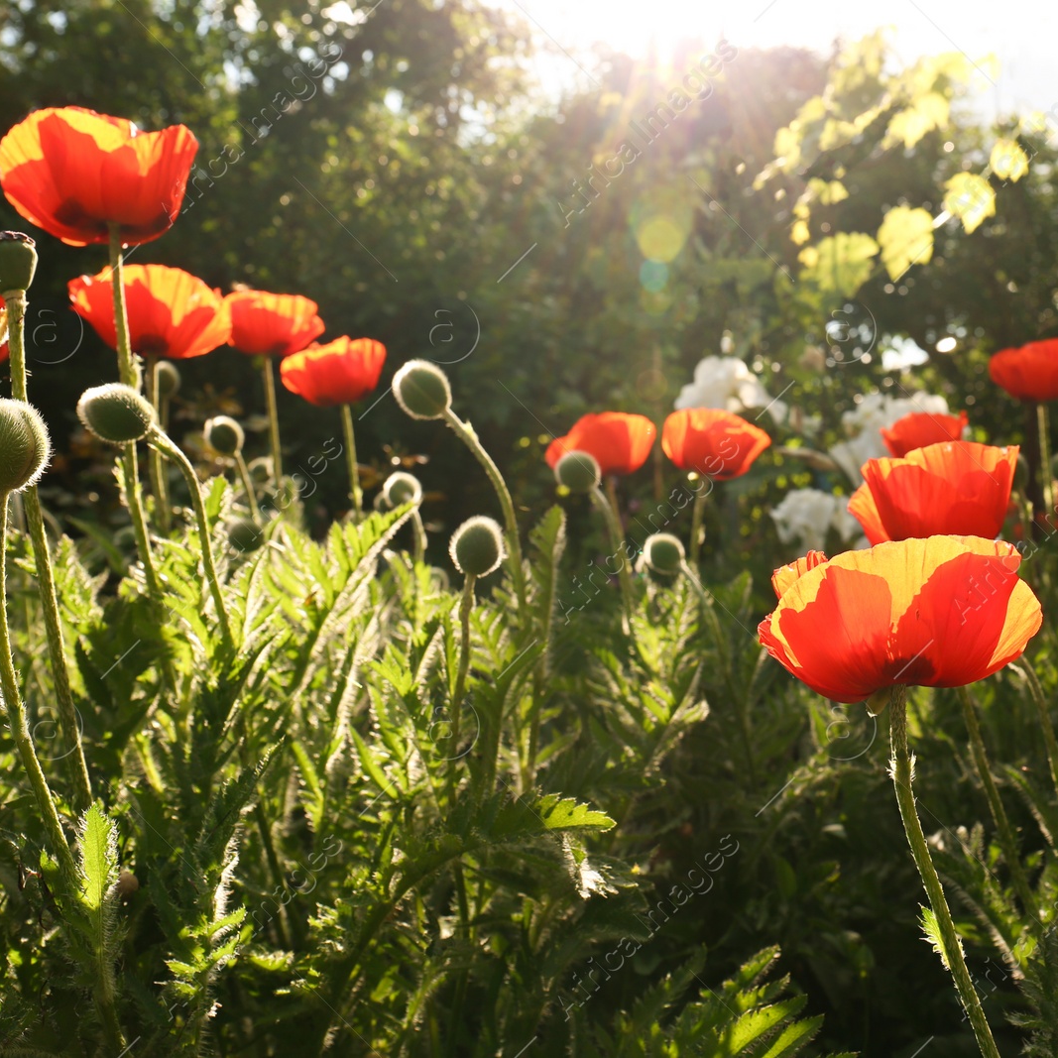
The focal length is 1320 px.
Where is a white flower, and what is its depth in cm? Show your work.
Location: (729, 389)
Opposite edges: (689, 383), (786, 405)
Size in pixels = sqrt((786 - 689)^2 + (405 - 383)^2) = 99 px
Physical size: about 10.4 cm
Depth = focal length * physical size / size in pixels = 1320 * 10.4 / 99 = 138.7 cm
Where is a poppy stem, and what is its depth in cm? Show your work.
Location: (41, 557)
Opposite edges: (7, 295), (78, 804)
Size in pixels = sqrt((78 - 7)^2 + (804 - 295)^2) = 514 px
Physical size: about 19.1 cm
Depth = focal length * physical size / size in pixels = 1320 * 19.1 / 514 = 49.1 cm
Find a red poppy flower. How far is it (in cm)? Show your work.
Location: (903, 616)
Opposite edges: (761, 642), (1033, 594)
Size in pixels = sqrt((1033 - 761)^2 + (642 - 594)^2) = 276 px
Physical size: about 9.2 cm
Depth = focal length * physical size / size in pixels = 1320 * 9.2 / 276 = 44.0 cm
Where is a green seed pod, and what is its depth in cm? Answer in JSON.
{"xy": [2, 444], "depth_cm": 43.5}
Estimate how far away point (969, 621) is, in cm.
43.1
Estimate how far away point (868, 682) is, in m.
0.45
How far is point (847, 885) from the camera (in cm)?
75.0
